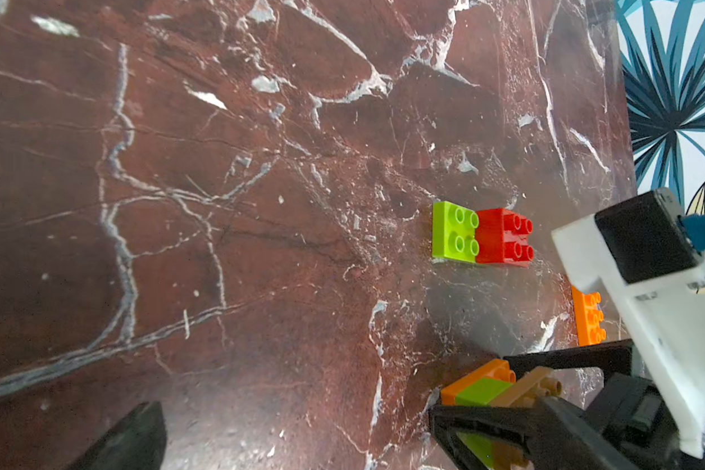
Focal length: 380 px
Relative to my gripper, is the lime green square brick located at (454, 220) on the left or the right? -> Right, as far as I can tell.
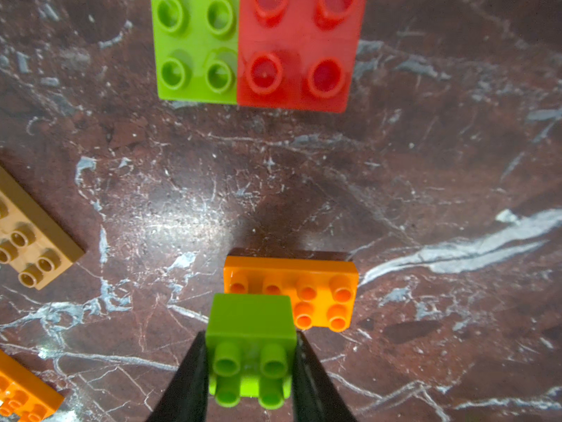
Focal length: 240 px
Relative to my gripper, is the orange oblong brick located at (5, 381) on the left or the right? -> Left, as far as I can tell.
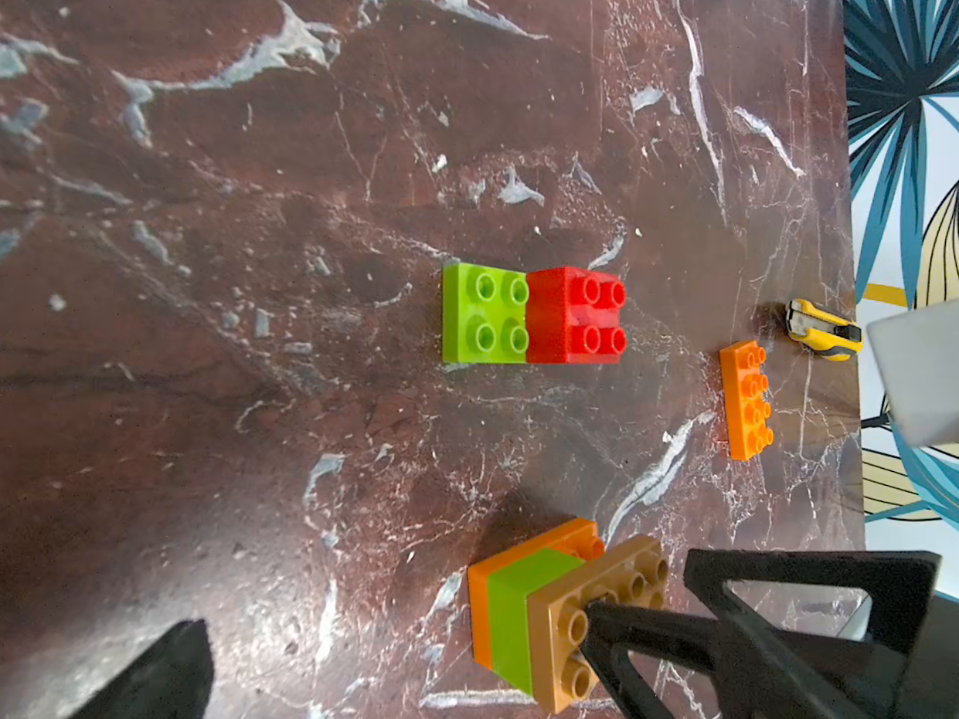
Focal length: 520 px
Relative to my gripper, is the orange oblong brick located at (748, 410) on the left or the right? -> Right, as far as I can tell.
